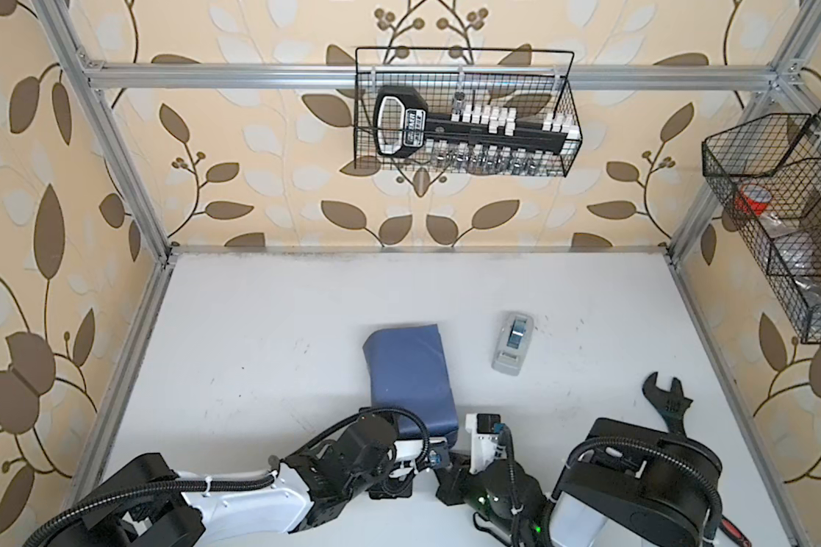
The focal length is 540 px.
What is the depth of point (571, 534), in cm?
65.0
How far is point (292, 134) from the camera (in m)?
1.04
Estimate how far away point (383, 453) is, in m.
0.69
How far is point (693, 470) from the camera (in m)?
0.51
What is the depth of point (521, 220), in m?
1.20
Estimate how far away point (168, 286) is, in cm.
117.9
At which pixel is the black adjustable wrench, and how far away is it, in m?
(671, 405), 0.967 m
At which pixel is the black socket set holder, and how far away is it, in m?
(404, 127), 0.858 m
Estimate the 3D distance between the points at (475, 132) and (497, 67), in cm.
17.4
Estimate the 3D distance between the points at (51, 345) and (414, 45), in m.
0.78
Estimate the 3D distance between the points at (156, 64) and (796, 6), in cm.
104.6
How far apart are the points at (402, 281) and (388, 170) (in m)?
0.26
